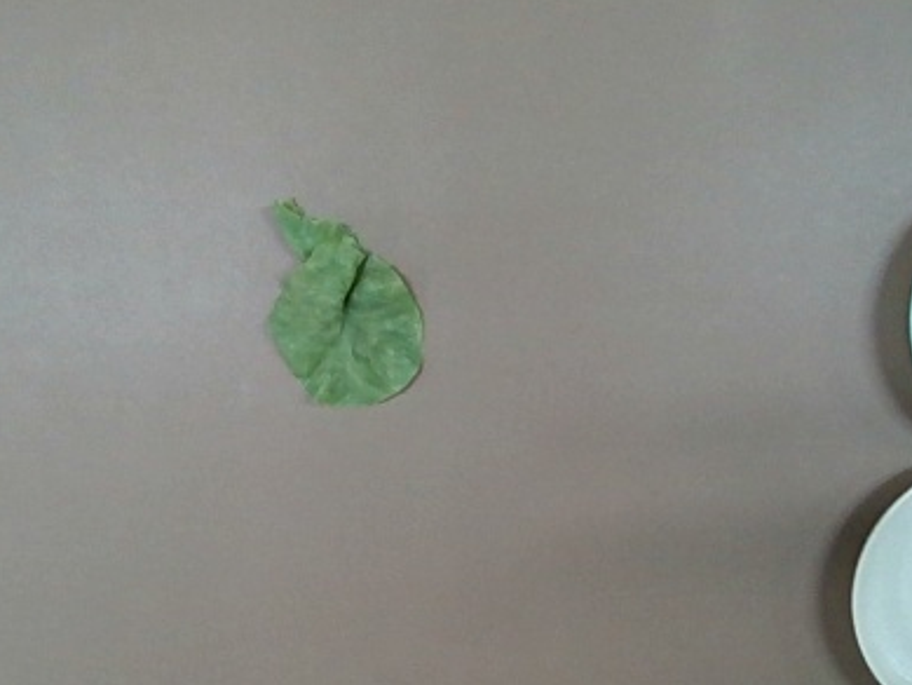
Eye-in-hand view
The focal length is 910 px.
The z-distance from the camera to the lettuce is 63.1 cm.
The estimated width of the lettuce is 9.9 cm.
